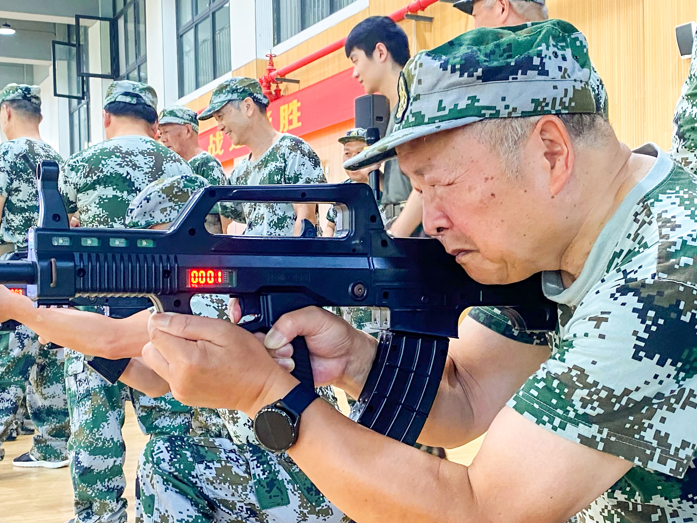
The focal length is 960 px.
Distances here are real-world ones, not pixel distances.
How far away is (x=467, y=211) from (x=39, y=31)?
17.4 metres

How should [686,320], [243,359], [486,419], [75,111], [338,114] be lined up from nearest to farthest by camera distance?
[686,320]
[243,359]
[486,419]
[338,114]
[75,111]

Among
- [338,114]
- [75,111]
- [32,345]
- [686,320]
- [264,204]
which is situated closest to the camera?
[686,320]

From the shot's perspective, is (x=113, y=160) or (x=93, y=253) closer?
(x=93, y=253)

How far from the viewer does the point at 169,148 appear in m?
3.29

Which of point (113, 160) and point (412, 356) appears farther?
point (113, 160)

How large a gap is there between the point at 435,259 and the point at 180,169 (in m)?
1.83

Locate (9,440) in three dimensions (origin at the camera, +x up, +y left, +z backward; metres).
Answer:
(-0.97, 1.83, -5.21)

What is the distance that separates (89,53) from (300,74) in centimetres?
722

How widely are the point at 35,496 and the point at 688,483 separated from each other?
10.5ft

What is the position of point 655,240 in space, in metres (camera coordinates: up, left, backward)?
(0.02, -0.31, -0.97)

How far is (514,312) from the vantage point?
140cm

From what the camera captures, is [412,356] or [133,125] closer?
[412,356]

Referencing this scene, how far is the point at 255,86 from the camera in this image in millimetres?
3824

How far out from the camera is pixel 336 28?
9407mm

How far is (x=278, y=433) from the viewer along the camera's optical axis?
109 cm

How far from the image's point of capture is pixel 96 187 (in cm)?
302

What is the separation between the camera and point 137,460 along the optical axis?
4.38 metres

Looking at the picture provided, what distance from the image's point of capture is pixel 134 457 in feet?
14.2

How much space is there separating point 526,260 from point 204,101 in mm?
11764

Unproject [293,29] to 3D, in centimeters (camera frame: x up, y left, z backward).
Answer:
(255, 60, -1060)

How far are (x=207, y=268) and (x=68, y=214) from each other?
130 cm

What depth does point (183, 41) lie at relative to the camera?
1340 cm
